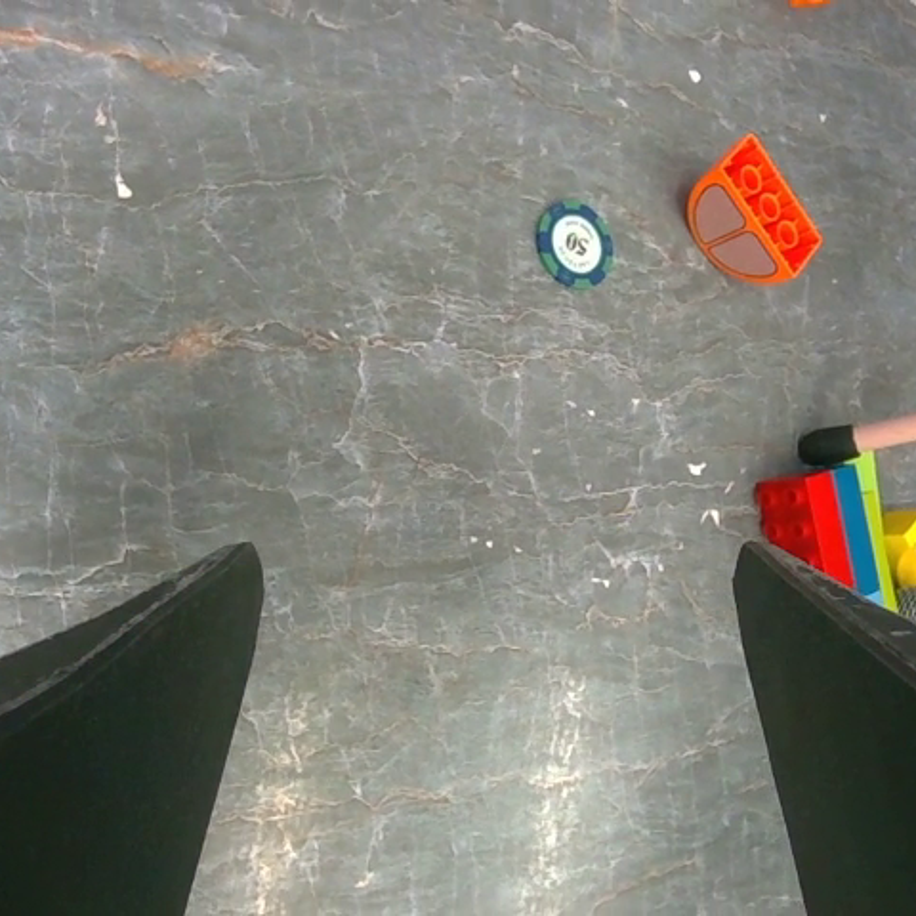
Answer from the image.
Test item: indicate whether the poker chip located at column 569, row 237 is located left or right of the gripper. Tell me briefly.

For the poker chip located at column 569, row 237, it's right.

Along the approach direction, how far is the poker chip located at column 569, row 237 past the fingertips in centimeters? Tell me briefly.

22.9 cm from the fingertips.

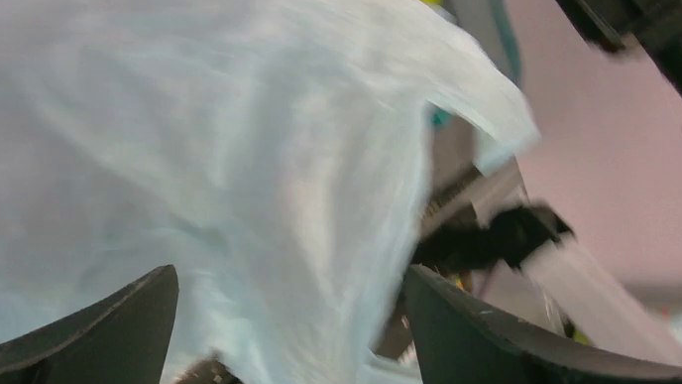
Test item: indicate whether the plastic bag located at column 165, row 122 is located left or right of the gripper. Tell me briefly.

For the plastic bag located at column 165, row 122, it's left.

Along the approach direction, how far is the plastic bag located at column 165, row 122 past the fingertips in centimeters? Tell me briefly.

7.9 cm from the fingertips.

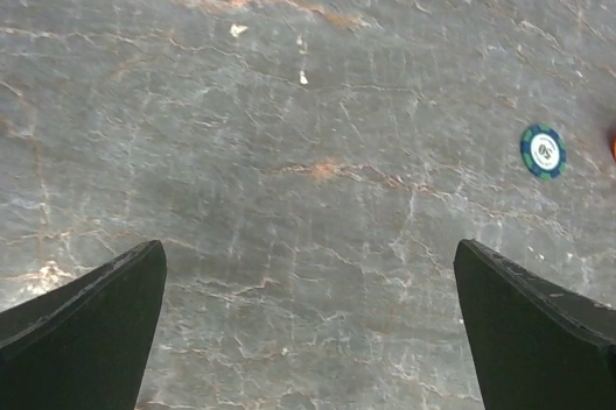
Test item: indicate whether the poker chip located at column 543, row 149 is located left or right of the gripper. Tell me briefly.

For the poker chip located at column 543, row 149, it's right.

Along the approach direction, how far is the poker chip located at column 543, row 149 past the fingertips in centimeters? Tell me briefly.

17.1 cm from the fingertips.

